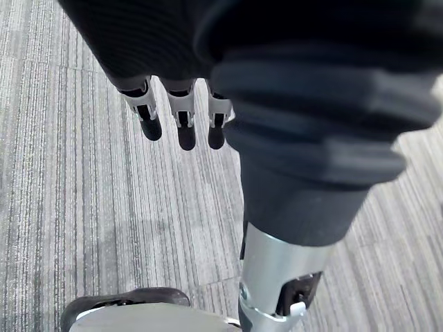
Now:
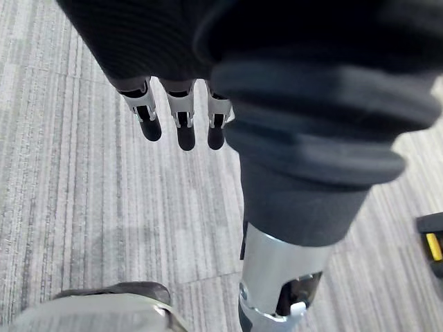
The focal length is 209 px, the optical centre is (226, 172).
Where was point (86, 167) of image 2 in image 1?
[93, 164]
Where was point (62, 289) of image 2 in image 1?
[77, 296]
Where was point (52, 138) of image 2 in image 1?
[56, 135]
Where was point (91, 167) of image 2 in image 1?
[98, 164]
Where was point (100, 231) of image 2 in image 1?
[113, 232]
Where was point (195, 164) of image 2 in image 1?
[208, 156]
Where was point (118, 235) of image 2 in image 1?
[131, 236]
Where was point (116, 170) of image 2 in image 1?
[125, 166]
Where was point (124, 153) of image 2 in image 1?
[133, 147]
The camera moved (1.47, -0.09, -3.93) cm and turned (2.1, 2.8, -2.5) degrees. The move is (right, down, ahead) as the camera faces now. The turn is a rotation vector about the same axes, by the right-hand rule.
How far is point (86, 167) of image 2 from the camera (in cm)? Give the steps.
In image 1: (93, 164)
Lens distortion: small
Corrected for the turn = (93, 164) rotated by (-2.1, -2.8, 2.5) degrees = (79, 165)
Parallax in x = 79 - 86 = -7 px, too small to triangulate
Depth ≈ 40.1 cm
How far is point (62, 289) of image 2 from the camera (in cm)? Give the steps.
In image 1: (77, 296)
Lens distortion: small
Corrected for the turn = (77, 296) rotated by (-2.1, -2.8, 2.5) degrees = (51, 304)
Parallax in y = 304 - 289 = 15 px
Pixels from centre = 304 - 172 = 132 px
Depth = (focal length × move down - pixels from centre × move ahead) / parallax = (209 × (-0.09) - 132 × (-3.93)) / 15 = (-18.81 - (-518.76)) / 15 = 499.95 / 15 = 33.3 cm
